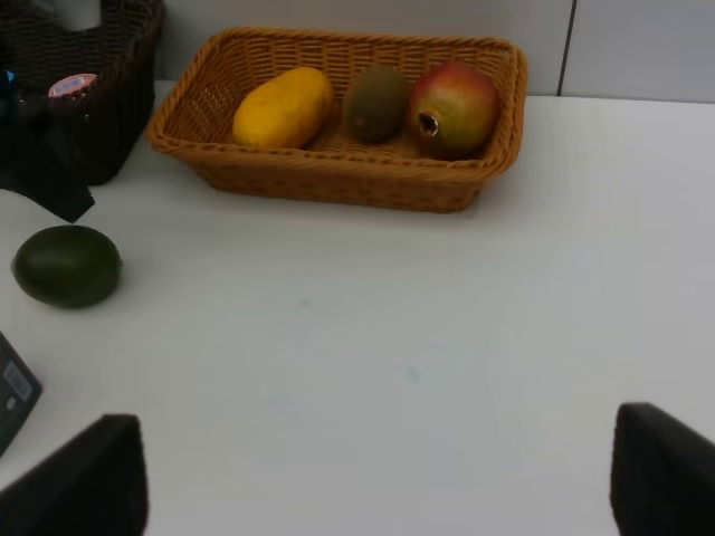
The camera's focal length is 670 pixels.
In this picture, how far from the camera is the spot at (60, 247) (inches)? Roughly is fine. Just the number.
19

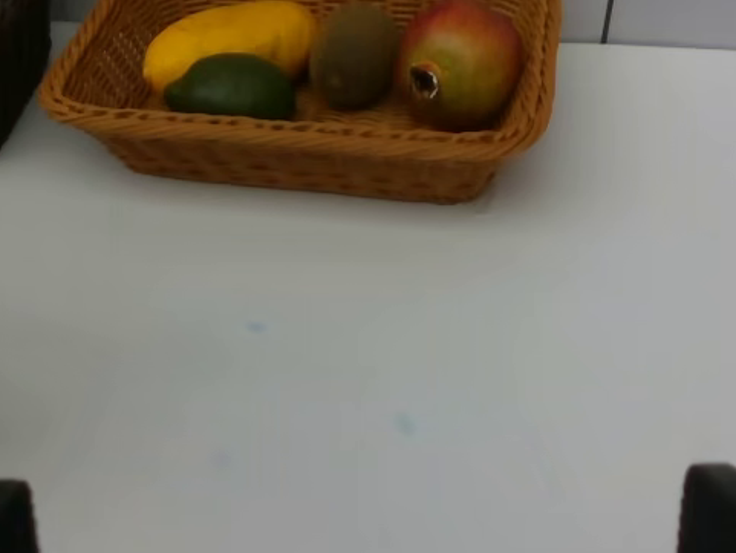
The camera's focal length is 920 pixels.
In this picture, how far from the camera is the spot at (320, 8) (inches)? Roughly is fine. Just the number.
26

